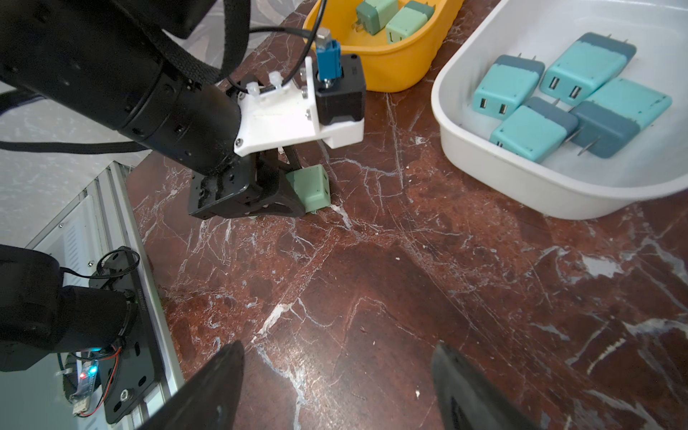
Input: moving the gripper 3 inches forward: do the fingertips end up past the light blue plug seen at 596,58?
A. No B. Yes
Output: A
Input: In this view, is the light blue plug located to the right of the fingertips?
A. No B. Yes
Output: B
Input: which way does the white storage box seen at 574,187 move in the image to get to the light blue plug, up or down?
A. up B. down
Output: A
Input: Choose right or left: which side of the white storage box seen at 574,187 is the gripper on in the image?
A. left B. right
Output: A
